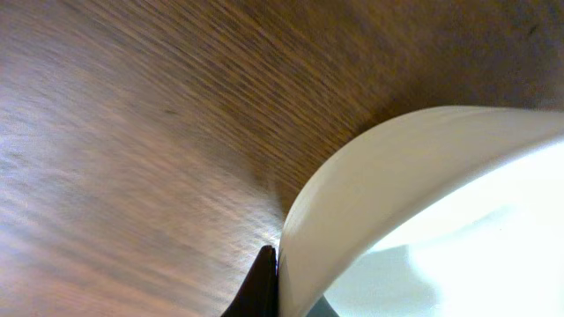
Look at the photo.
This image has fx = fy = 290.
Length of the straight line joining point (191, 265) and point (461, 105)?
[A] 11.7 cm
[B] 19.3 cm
[A] 11.7 cm
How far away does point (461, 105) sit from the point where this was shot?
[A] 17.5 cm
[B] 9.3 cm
[B] 9.3 cm
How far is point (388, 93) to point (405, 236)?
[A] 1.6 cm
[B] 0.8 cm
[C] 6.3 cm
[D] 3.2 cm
[C] 6.3 cm
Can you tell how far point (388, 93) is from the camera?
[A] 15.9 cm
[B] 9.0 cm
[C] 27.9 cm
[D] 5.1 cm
[B] 9.0 cm
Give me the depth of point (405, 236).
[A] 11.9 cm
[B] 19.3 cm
[A] 11.9 cm
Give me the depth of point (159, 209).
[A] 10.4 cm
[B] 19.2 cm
[A] 10.4 cm
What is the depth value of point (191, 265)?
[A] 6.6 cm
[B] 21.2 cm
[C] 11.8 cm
[C] 11.8 cm
